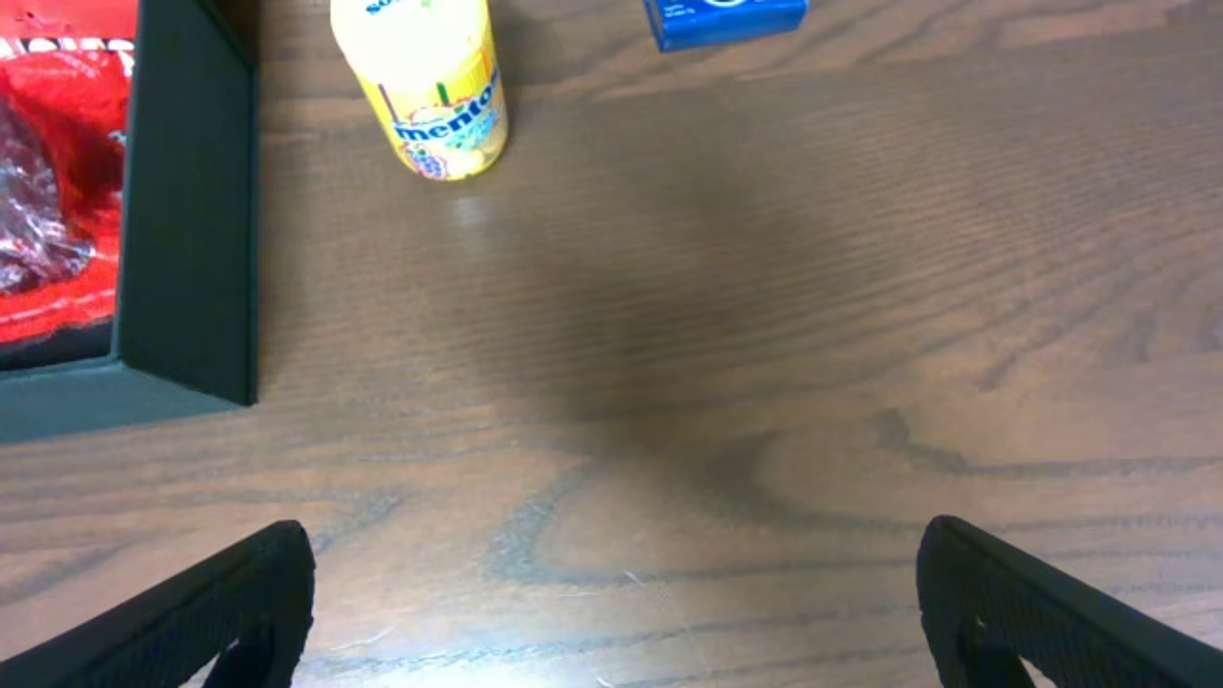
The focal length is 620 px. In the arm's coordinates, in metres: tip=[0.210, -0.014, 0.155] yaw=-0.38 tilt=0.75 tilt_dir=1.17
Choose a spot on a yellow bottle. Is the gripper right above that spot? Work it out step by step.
Yellow bottle: pixel (417, 48)
Going straight down, the gripper lands at: (597, 555)
Offset right in the image ~ -0.068 m
Offset up in the image ~ 0.169 m
Image right, in the arm's axes = (cos(yaw), sin(yaw)) = (cos(-0.38), sin(-0.38)) = (0.929, -0.371)
Image up, in the arm's axes = (-sin(yaw), cos(yaw)) = (0.371, 0.929)
Move = offset right * image right + offset up * image up = -0.068 * (0.929, -0.371) + 0.169 * (0.371, 0.929) = (0.000, 0.182) m
New position = tip + move = (0.210, -0.014) + (0.000, 0.182) = (0.210, 0.168) m
Length of the move = sqrt(0.000**2 + 0.182**2) = 0.182 m
Lined up (within 0.02 m)? 0.182 >= 0.02, so no
